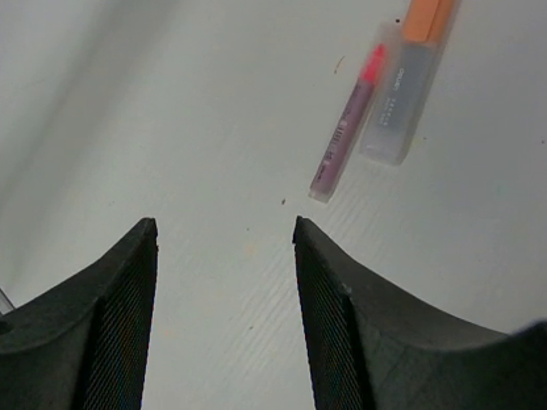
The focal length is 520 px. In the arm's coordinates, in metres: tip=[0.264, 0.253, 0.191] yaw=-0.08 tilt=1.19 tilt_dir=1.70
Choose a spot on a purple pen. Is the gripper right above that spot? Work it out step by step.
Purple pen: at (329, 172)
Going straight down, the gripper lands at: (369, 268)
Offset right in the image ≈ -0.018 m
Offset up in the image ≈ 0.059 m
Image right, in the arm's axes = (cos(yaw), sin(yaw)) = (cos(-0.08), sin(-0.08)) = (0.997, -0.080)
Image up, in the arm's axes = (-sin(yaw), cos(yaw)) = (0.080, 0.997)
Move = offset right × image right + offset up × image up = -0.018 × (0.997, -0.080) + 0.059 × (0.080, 0.997) = (-0.013, 0.060) m
New position = tip + move = (0.264, 0.253) + (-0.013, 0.060) = (0.251, 0.313) m
Length of the move = √((-0.013)² + 0.060²) = 0.061 m
Lined up (within 0.02 m)? 0.061 ≥ 0.02, so no
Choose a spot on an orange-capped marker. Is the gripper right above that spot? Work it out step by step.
Orange-capped marker: at (393, 120)
Going straight down, the gripper lands at: (369, 268)
Offset right in the image ≈ 0.024 m
Offset up in the image ≈ 0.084 m
Image right, in the arm's axes = (cos(yaw), sin(yaw)) = (cos(-0.08), sin(-0.08)) = (0.997, -0.080)
Image up, in the arm's axes = (-sin(yaw), cos(yaw)) = (0.080, 0.997)
Move = offset right × image right + offset up × image up = 0.024 × (0.997, -0.080) + 0.084 × (0.080, 0.997) = (0.031, 0.082) m
New position = tip + move = (0.264, 0.253) + (0.031, 0.082) = (0.295, 0.335) m
Length of the move = √(0.031² + 0.082²) = 0.088 m
Lined up (within 0.02 m)? 0.088 ≥ 0.02, so no
